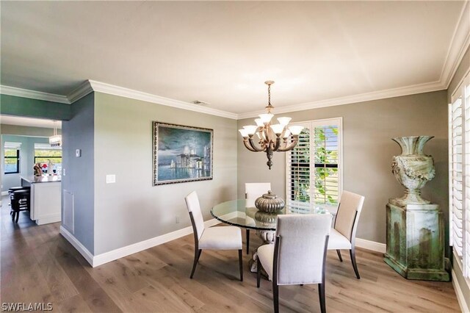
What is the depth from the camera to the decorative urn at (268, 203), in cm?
269.3
